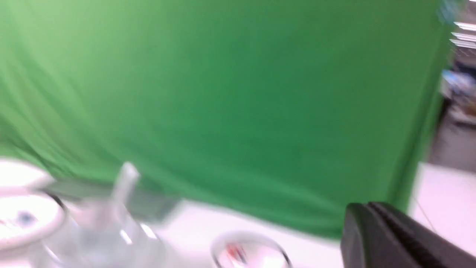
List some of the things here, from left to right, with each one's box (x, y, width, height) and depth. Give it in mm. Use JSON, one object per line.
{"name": "green cloth backdrop", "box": [0, 0, 450, 237], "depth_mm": 643}
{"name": "white round plate", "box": [0, 189, 67, 65], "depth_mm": 594}
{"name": "clear plastic container", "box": [31, 163, 134, 105], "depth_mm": 531}

